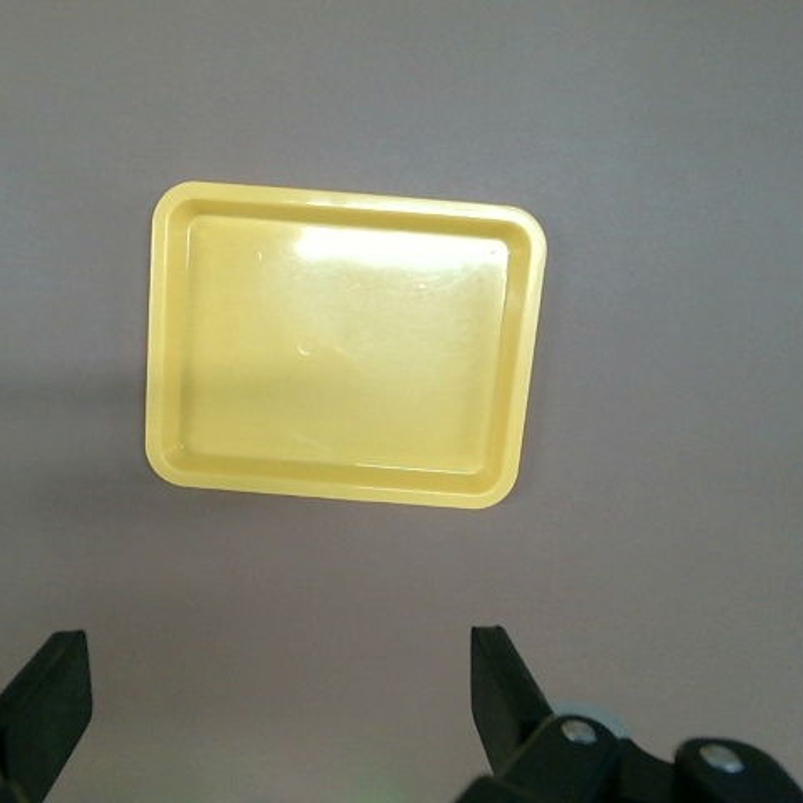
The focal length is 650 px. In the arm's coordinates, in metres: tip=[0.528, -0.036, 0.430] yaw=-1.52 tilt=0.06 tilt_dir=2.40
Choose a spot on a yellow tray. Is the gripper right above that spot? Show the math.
Yellow tray: at (168, 467)
Where the gripper would land: (326, 394)
Offset right in the image ≈ -0.142 m
Offset up in the image ≈ -0.061 m
Image right, in the arm's axes = (cos(yaw), sin(yaw)) = (cos(-1.52), sin(-1.52)) = (0.051, -0.999)
Image up, in the arm's axes = (-sin(yaw), cos(yaw)) = (0.999, 0.051)
Move = offset right * image right + offset up * image up = -0.142 * (0.051, -0.999) + (-0.061) * (0.999, 0.051) = (-0.068, 0.139) m
Target = tip + move = (0.528, -0.036) + (-0.068, 0.139) = (0.460, 0.103) m
Length of the move = sqrt((-0.068)^2 + 0.139^2) = 0.155 m
Lined up (within 0.02 m)? 0.155 >= 0.02, so no
